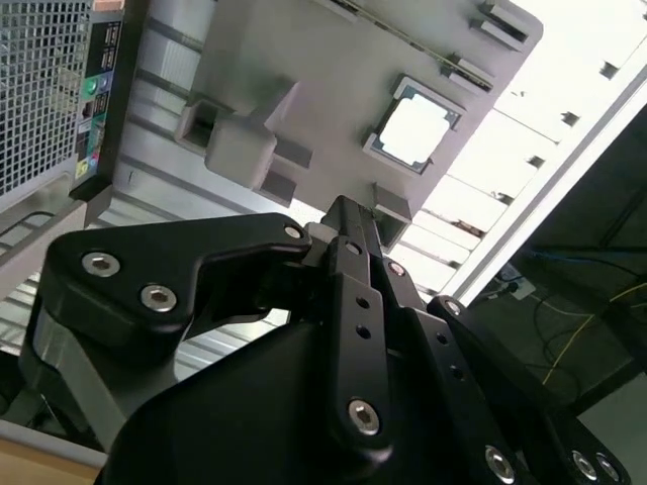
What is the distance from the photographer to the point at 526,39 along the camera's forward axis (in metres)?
0.263

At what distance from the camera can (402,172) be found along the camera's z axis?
34.2cm

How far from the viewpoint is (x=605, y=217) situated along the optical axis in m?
1.194

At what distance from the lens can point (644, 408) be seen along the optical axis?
149.9cm

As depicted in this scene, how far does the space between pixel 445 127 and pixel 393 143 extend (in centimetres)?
4.0

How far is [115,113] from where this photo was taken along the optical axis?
1.052ft

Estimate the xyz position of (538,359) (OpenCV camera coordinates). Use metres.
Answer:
(0.853, 0.469, 1.564)

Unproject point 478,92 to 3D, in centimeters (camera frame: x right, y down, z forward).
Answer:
(11.2, -10.5, 28.3)

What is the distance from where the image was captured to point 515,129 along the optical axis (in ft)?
1.062

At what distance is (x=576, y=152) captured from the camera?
1.079ft

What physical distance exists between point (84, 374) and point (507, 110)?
1.106ft

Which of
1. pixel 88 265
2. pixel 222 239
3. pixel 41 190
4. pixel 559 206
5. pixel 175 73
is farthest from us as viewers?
pixel 559 206

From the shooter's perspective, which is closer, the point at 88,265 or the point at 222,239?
the point at 88,265

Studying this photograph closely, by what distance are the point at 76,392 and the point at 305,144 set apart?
28.7 cm

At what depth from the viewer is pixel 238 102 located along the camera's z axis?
0.322 meters

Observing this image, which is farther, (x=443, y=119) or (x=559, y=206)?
(x=559, y=206)

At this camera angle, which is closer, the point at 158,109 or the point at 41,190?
the point at 41,190

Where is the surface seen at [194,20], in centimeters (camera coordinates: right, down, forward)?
(-9.6, -16.5, 29.7)

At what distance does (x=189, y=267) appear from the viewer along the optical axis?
3.21 inches

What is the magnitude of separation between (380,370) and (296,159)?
257 millimetres

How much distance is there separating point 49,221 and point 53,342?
26.4 centimetres

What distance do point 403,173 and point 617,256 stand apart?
1267mm

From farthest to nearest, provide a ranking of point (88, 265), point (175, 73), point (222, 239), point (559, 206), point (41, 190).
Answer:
point (559, 206) > point (175, 73) > point (41, 190) > point (222, 239) > point (88, 265)
